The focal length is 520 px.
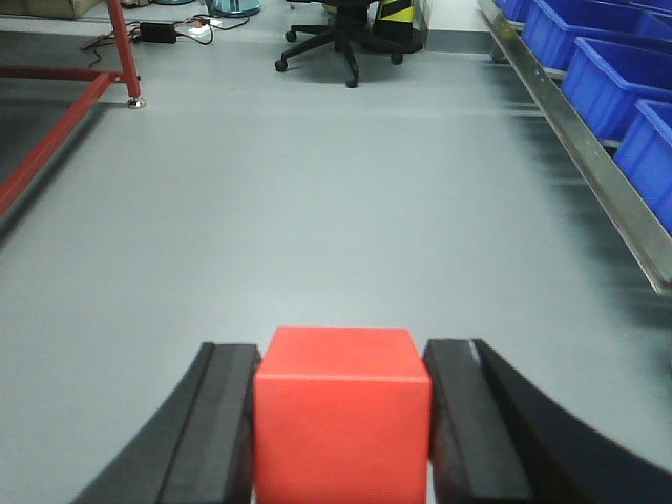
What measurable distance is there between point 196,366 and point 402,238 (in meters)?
1.58

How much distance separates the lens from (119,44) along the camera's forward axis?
7.217 ft

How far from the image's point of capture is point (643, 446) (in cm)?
110.4

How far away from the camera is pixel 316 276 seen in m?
1.52

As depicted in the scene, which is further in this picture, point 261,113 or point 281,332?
point 261,113

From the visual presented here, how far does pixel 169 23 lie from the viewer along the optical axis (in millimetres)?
2975

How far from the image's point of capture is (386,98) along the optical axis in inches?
96.91

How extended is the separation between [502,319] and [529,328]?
69mm

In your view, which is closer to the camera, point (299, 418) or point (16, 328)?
point (299, 418)

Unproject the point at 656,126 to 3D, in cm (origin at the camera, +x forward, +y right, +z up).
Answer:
(111.4, 67.7, 22.8)

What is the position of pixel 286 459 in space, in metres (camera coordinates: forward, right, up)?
(0.104, -0.010, -0.044)

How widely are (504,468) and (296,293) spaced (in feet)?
4.56

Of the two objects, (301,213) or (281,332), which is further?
(301,213)

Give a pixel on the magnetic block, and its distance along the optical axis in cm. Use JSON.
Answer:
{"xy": [341, 415], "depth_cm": 10.2}

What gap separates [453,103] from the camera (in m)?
2.43

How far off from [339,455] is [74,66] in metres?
3.01

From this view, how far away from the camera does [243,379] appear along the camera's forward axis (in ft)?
0.34

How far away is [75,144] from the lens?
6.882 feet
